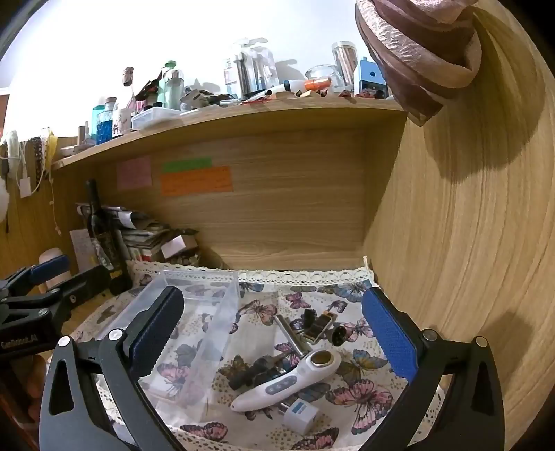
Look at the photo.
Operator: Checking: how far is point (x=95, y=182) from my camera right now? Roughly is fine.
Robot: Approx. 37 centimeters.
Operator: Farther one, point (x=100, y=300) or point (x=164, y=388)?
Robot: Point (x=100, y=300).
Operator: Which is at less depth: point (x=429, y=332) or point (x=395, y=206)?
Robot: Point (x=429, y=332).
